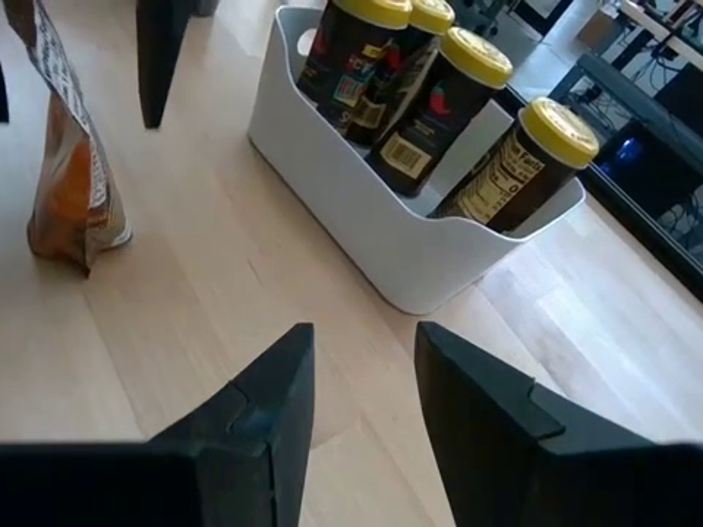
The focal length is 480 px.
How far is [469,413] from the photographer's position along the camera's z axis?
3.32 inches

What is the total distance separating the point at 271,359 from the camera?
82 mm

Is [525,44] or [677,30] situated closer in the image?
[677,30]

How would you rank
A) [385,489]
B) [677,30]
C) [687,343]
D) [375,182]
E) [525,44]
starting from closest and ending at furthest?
[385,489], [375,182], [687,343], [677,30], [525,44]

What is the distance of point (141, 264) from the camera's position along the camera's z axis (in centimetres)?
22.7

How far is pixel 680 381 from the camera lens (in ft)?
1.244

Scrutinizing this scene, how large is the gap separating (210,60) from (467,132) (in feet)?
0.677

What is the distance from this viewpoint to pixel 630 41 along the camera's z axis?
118.67 inches

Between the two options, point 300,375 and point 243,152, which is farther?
point 243,152

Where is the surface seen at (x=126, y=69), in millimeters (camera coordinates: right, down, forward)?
(-153, -132, 314)

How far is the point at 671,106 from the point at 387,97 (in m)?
3.236

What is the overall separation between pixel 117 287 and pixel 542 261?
32.1 centimetres

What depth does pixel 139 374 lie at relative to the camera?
0.194m

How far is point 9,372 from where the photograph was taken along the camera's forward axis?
0.172 meters

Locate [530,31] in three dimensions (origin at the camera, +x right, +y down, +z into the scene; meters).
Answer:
(1.445, -1.875, 3.898)

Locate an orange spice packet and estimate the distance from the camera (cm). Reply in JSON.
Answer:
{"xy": [69, 163], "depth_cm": 17.1}

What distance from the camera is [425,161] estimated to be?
0.325 m

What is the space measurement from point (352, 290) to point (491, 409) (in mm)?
206
